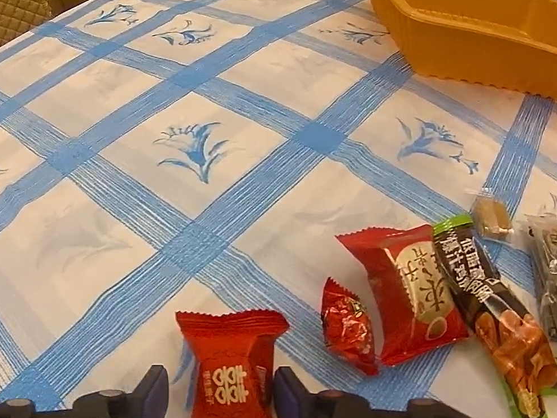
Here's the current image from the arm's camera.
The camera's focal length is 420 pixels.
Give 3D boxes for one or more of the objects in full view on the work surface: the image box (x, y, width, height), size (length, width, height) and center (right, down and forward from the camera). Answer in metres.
red snack packet: [337, 225, 131, 140], [0.059, 0.044, 0.033], [0.058, 0.036, 0.185] m
red snack packet: [321, 277, 57, 98], [0.039, 0.019, 0.022], [0.029, 0.053, 0.176] m

